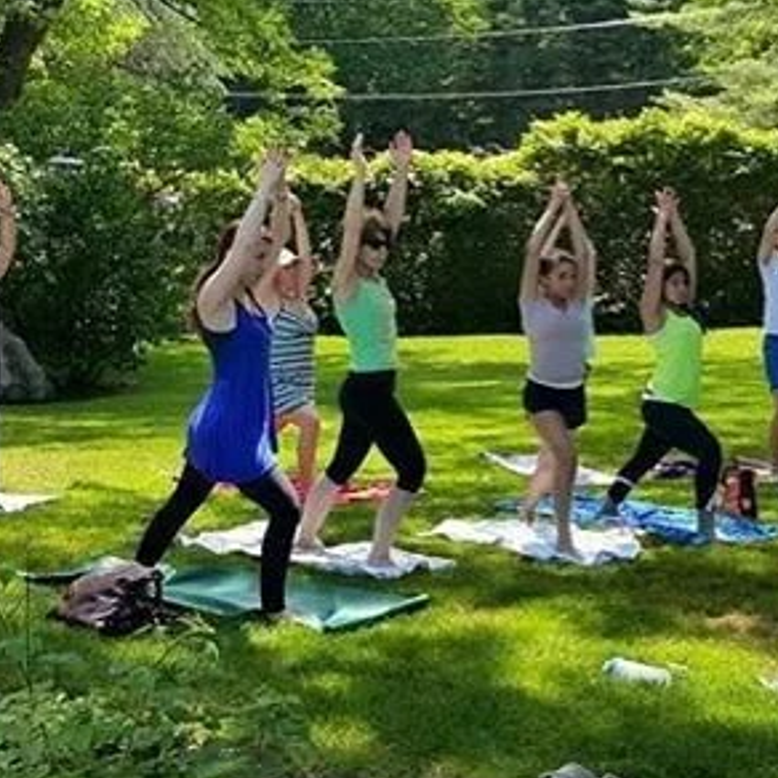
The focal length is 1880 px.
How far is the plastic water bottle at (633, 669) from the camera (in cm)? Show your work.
Edge pixels: (602, 664), (672, 681)
Actual size ≈ 28.0 cm
Apparent size = sqrt((672 - 602)^2 + (681 - 664)^2) = 72 px
Depth = focal length * actual size / apparent size = 1880 * 28.0 / 72 = 731.1 cm
